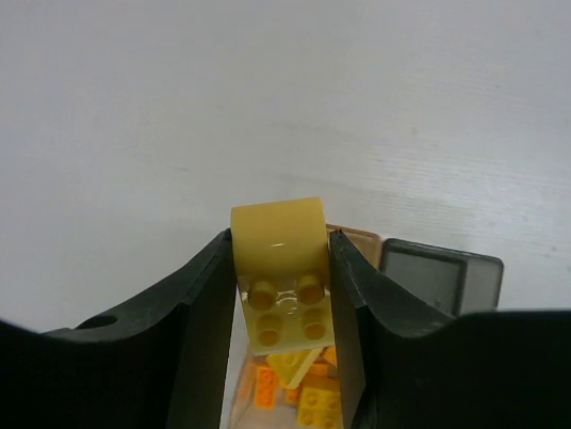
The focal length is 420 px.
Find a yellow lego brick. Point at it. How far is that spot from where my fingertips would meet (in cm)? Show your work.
Where the fingertips would meet: at (284, 240), depth: about 14.9 cm
Yellow lego brick: at (279, 243), depth: about 14.0 cm
Ahead = object depth - fingertip depth = 14.0 - 14.9 = -0.9 cm
Right of the fingertips: about -0.1 cm
Down from the fingertips: about 0.0 cm
Straight-line distance = sqrt(ahead^2 + right^2 + down^2) = sqrt((-0.9)^2 + (-0.1)^2 + 0.0^2) = 0.9 cm
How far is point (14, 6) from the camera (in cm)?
42.5
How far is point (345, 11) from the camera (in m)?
0.377
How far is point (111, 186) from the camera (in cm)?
38.9
